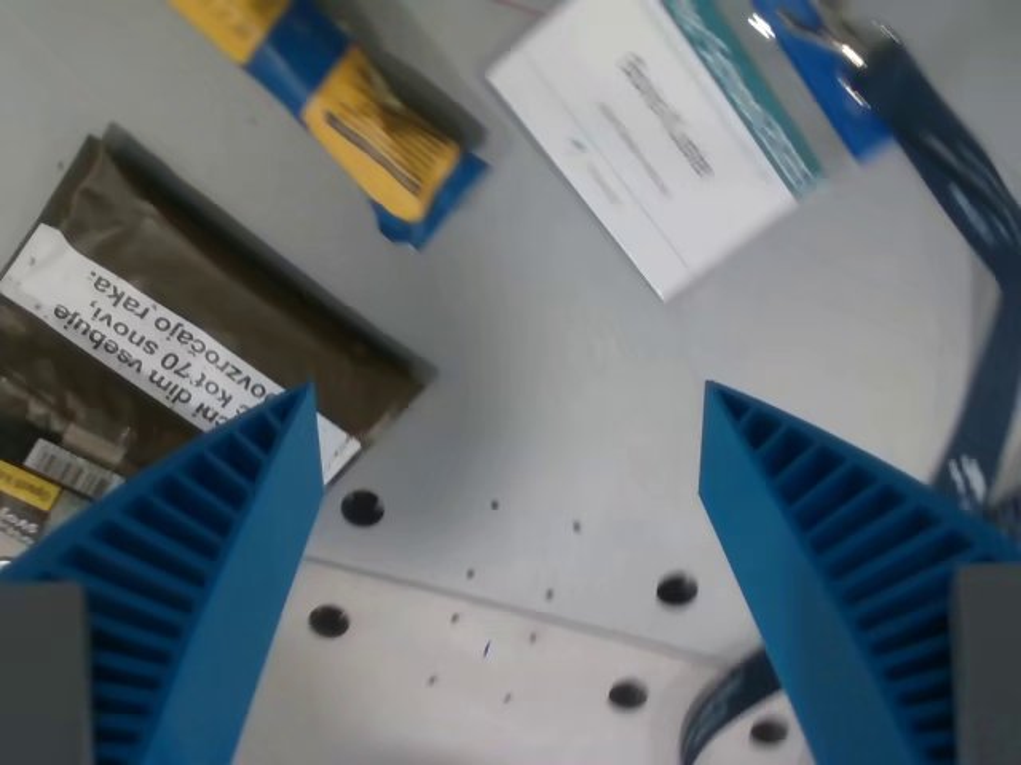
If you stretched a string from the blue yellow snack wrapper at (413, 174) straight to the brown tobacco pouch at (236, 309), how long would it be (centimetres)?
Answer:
9.1 centimeters
